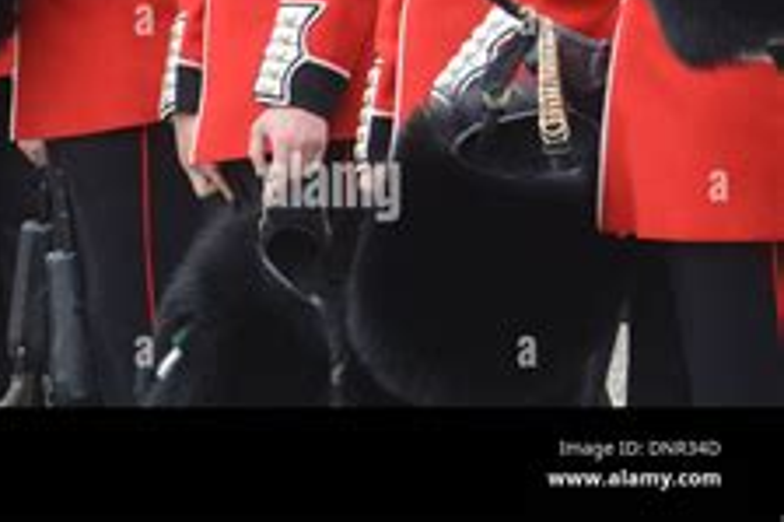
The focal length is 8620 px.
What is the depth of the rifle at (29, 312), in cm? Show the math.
Opposite edges: (42, 221), (23, 407)
Actual size ≈ 33.9 cm
Apparent size = sqrt((42 - 23)^2 + (407 - 221)^2) = 187 px
Depth = focal length * actual size / apparent size = 8620 * 33.9 / 187 = 1562.7 cm
